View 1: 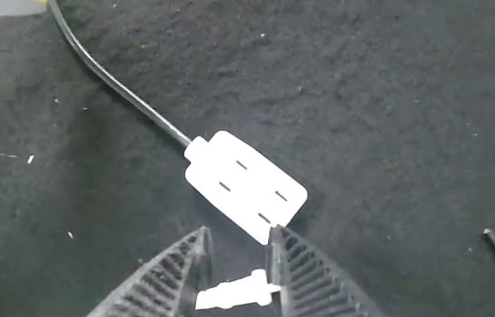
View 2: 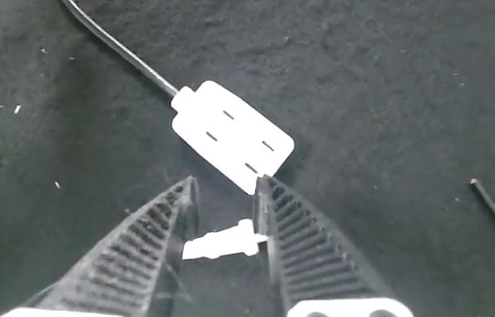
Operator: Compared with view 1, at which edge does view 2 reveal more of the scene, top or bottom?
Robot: bottom
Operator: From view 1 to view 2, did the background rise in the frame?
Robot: yes
